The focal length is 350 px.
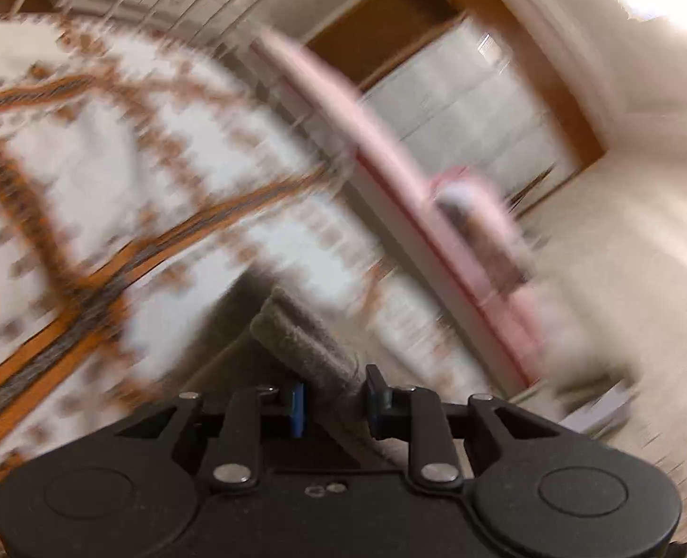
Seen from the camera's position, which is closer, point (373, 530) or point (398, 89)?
point (373, 530)

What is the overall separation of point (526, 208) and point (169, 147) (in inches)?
165.10

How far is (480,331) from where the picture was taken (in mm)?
1302

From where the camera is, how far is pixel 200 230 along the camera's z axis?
0.291m

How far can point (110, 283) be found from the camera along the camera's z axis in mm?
164

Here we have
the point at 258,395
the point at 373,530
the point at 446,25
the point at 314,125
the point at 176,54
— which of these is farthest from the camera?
the point at 446,25

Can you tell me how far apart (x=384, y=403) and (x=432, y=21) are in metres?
4.454

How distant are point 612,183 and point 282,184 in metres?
3.725

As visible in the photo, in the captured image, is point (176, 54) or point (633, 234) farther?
point (633, 234)

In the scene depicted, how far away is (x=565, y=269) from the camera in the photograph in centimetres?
236.1

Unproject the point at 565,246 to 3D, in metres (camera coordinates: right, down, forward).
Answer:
(1.972, -0.301, 2.671)

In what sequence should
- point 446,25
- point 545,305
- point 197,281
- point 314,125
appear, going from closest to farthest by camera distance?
point 197,281, point 314,125, point 545,305, point 446,25

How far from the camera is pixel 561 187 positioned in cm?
349.8

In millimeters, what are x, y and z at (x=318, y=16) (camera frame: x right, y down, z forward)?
(-274, -3094, 3286)

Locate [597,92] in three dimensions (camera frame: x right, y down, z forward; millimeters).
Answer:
(2821, -2092, 2731)

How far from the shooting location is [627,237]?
2085 mm

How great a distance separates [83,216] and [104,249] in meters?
0.034

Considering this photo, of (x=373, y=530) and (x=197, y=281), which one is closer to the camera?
(x=373, y=530)

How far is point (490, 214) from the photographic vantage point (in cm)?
139.8

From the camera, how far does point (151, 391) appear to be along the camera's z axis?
17.1 centimetres

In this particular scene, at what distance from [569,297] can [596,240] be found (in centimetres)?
99.2

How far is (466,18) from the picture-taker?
2.935 metres

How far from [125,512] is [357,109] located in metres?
1.791
